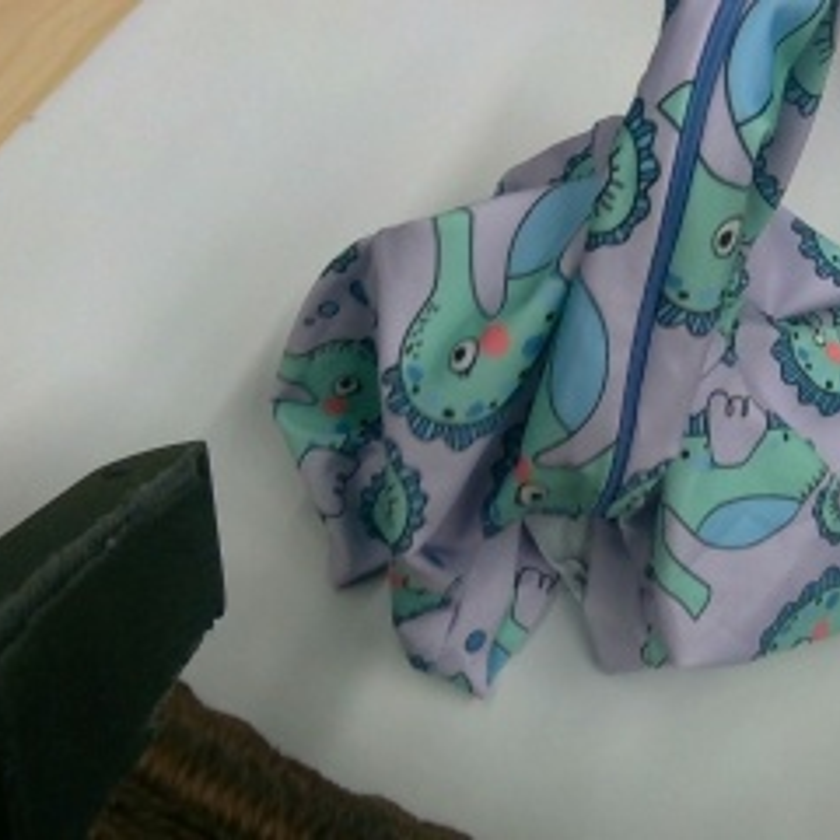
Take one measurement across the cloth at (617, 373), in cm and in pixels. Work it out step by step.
Real span ~ 17.1 cm
Edges: (536, 156), (727, 664)
Apparent span = sqrt((727 - 536)**2 + (664 - 156)**2) = 543 px
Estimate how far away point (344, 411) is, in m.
0.258
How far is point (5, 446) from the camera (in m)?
0.287
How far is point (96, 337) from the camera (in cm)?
30.5
